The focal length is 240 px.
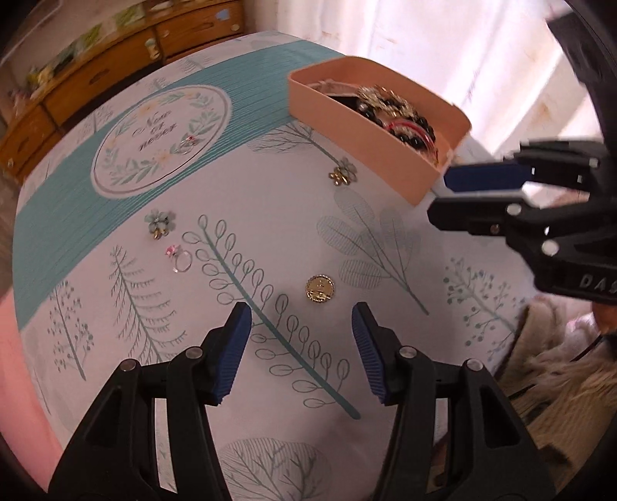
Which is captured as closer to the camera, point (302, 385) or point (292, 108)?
point (302, 385)

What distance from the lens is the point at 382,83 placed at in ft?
0.800

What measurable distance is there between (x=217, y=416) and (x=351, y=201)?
0.652 ft

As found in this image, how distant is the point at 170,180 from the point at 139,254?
7.8 centimetres

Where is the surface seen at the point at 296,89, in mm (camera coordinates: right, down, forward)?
(-5, -150, 200)

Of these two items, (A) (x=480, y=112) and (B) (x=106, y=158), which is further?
(A) (x=480, y=112)

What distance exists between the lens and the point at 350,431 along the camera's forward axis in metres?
0.123

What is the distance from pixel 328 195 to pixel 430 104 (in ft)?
0.597

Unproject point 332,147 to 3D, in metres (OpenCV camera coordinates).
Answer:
(0.030, -0.092, 0.218)

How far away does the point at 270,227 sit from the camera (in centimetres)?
18.2

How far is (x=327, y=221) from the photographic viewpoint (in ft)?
0.608

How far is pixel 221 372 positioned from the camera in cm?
7.2

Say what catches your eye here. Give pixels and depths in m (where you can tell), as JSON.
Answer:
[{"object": "gold round brooch", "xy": [319, 289], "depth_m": 0.164}, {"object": "pink tray", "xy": [363, 139], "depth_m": 0.188}, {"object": "pink-stone ring", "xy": [178, 257]}]

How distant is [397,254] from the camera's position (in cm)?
17.6

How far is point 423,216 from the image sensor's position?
192 millimetres

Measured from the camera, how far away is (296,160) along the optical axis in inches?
8.27

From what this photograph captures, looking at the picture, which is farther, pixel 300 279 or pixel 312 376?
pixel 300 279

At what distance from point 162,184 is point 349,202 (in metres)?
0.178
